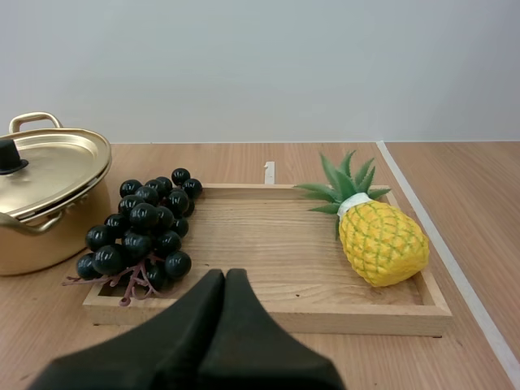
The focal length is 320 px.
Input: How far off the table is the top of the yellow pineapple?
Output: 6.6 cm.
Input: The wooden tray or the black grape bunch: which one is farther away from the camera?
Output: The wooden tray.
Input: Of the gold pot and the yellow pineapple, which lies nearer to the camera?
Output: The yellow pineapple.
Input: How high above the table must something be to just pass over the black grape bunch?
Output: 7.3 cm.
